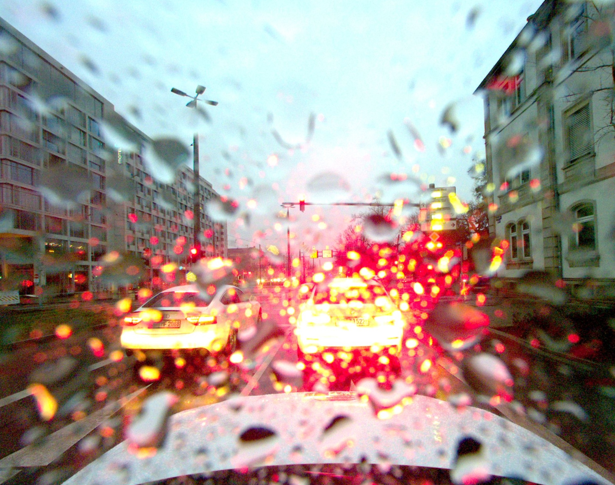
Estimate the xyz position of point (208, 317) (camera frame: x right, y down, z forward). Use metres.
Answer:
(-1.67, 1.27, 5.35)

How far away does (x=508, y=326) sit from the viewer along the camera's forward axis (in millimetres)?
7897

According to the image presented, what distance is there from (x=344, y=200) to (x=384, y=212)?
12181 mm

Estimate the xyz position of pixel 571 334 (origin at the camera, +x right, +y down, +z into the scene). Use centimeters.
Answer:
(501, 172, 554)

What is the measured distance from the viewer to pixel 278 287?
143ft

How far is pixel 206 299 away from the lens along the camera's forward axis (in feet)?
17.9

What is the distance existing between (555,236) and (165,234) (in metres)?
77.0

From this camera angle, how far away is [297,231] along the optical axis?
69717 millimetres

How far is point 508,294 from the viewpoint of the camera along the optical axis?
52.6 ft

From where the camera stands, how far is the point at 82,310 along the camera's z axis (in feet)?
56.3

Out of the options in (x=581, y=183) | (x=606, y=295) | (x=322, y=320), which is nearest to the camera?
(x=322, y=320)

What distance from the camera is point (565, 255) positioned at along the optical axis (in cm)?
1231

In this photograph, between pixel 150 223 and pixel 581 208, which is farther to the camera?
pixel 150 223

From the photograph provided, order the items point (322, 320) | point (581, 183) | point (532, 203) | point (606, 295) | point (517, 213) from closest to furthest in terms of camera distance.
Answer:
point (322, 320) < point (606, 295) < point (581, 183) < point (532, 203) < point (517, 213)

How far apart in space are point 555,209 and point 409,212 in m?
6.18

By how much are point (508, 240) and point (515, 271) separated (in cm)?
176

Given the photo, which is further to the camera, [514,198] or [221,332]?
[514,198]

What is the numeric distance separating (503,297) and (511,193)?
536 cm

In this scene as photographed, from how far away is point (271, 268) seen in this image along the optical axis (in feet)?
161

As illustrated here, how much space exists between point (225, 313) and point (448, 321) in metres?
7.54

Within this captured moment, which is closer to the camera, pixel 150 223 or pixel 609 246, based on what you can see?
pixel 609 246

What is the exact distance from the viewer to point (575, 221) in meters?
12.0

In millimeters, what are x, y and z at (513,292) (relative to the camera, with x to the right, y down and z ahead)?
(10676, 2553, 15528)
